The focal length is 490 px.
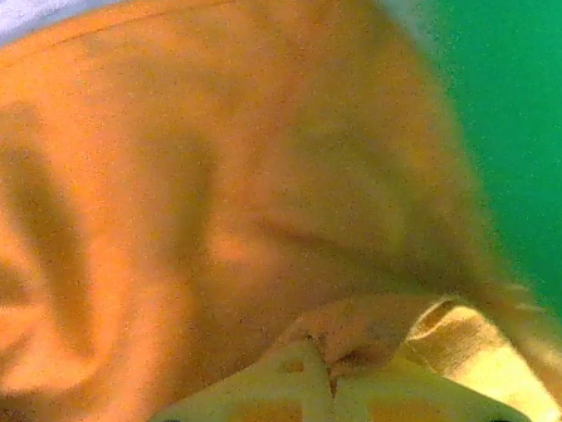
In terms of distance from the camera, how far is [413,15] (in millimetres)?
124

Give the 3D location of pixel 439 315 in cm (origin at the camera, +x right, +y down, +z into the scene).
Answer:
(4.1, 2.7, 12.4)

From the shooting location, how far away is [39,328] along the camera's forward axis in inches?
5.05

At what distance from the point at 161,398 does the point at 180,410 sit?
0.066m

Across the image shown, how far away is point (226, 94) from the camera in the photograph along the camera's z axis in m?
0.128

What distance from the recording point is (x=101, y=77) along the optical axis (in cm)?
12.7

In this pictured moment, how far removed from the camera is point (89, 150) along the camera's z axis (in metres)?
0.129

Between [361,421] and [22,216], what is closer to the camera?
[361,421]

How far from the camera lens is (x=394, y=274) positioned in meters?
0.128

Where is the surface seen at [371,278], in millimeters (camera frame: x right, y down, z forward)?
(24, 17, 128)

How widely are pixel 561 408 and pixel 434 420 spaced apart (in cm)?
8.6

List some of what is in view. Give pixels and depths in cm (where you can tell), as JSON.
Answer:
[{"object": "basket", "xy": [527, 129]}, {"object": "t-shirt", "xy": [175, 192], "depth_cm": 12.9}]

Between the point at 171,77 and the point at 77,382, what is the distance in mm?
80

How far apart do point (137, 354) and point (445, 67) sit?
10.8cm

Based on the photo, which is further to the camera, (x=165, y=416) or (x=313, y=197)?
(x=313, y=197)

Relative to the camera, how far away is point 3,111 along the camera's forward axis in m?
0.127

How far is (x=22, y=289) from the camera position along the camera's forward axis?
0.128 meters
